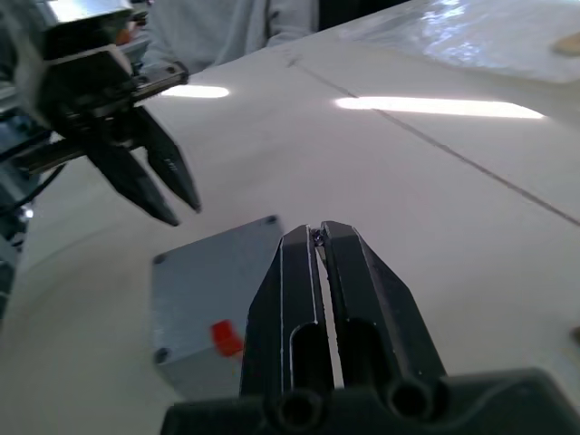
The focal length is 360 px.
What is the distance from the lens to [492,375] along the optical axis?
5.0 centimetres

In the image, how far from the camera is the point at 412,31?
1.946ft

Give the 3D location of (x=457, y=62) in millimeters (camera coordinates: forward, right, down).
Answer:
(471, 226, -207)

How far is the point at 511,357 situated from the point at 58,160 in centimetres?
26.3

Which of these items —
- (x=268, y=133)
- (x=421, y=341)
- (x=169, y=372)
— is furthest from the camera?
(x=268, y=133)

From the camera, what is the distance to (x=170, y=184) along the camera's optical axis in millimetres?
226

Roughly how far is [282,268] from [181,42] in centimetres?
89.0

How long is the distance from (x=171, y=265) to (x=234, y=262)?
35 mm

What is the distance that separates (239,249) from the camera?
6.58 inches

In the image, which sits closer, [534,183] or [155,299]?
[155,299]

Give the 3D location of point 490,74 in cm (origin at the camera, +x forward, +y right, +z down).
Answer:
(43.2, 24.9, -17.4)

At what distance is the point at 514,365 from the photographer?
17.4 centimetres

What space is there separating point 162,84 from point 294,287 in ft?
0.607

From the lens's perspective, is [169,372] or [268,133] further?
[268,133]

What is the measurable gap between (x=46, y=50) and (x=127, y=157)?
0.197 ft

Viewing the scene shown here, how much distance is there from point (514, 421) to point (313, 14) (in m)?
0.880

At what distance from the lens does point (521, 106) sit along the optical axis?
1.212ft

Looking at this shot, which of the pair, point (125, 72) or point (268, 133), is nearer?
point (125, 72)

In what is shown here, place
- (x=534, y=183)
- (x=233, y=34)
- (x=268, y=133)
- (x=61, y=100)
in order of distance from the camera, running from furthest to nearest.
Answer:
1. (x=233, y=34)
2. (x=268, y=133)
3. (x=534, y=183)
4. (x=61, y=100)

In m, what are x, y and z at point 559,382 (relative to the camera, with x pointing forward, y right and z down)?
(0.165, 0.128, 0.079)

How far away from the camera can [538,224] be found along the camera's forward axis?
241 mm

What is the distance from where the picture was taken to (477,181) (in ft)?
0.924

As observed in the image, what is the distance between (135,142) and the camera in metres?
0.220
